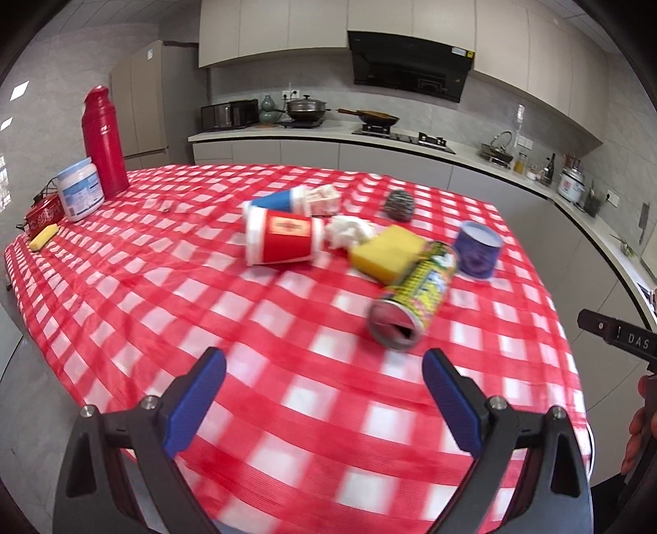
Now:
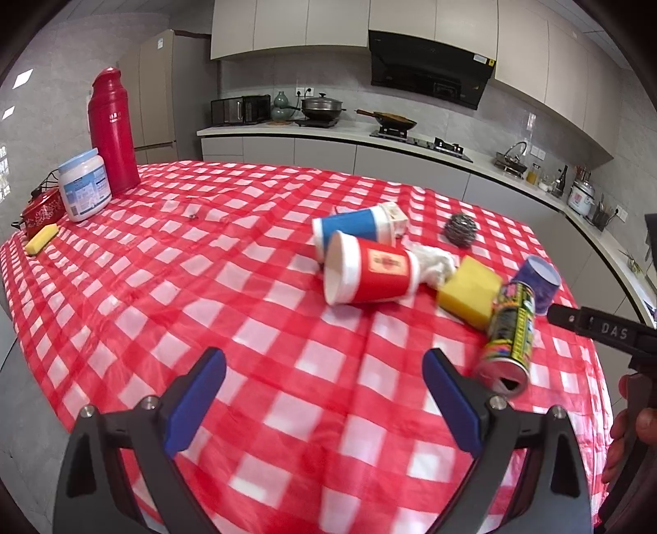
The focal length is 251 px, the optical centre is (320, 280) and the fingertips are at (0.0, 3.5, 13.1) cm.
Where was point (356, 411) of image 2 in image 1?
[242, 340]
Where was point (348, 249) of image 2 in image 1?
[253, 217]
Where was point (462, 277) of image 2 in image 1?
[380, 241]
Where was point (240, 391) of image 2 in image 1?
[167, 325]
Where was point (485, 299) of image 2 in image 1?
[400, 259]
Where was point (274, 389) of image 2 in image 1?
[191, 324]
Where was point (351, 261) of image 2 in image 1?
[254, 226]
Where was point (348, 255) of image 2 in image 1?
[252, 221]
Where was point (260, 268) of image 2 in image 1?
[206, 243]
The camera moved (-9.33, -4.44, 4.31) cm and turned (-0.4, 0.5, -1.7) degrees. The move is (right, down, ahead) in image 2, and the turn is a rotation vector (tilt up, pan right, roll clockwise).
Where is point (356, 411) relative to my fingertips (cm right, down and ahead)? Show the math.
Match in image 1: (242, 340)
Lens distortion: too large to triangulate
Estimated depth ~ 15.9 cm
Right of the camera ~ 2.5 cm
Down from the camera ~ 9.2 cm
From the fingertips = (right, down, depth) - fingertips = (2.5, 9.2, 15.9) - (0.0, 3.5, 13.1) = (2.5, 5.7, 2.8) cm
Between the fingers? no
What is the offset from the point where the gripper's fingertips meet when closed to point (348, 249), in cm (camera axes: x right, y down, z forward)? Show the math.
Match in image 1: (253, 217)
Lens distortion: small
With the camera's turn undone = (253, 217) rotated by (0.4, -0.5, 1.7) degrees = (252, 213)
Shift in x = 252 - 348 = -96 px
Pixels from centre = 252 - 320 = -68 px
Depth = (focal length * move right - pixels from centre * move ahead) / shift = (251 * (-9.33) - (-68) * 4.31) / (-96) = (-2341.83 - (-293.08)) / (-96) = -2048.75 / (-96) = 21.3 cm
Right of the camera = (x - centre x) * depth / focal length = (348 - 320) * 21.3 / 251 = 2.4 cm
Down from the camera = (y - centre y) * depth / focal length = (249 - 280) * 21.3 / 251 = -2.6 cm
From the fingertips = (right, down, depth) - fingertips = (2.4, -2.6, 21.3) - (0.0, 3.5, 13.1) = (2.4, -6.1, 8.2) cm
Between the fingers? no
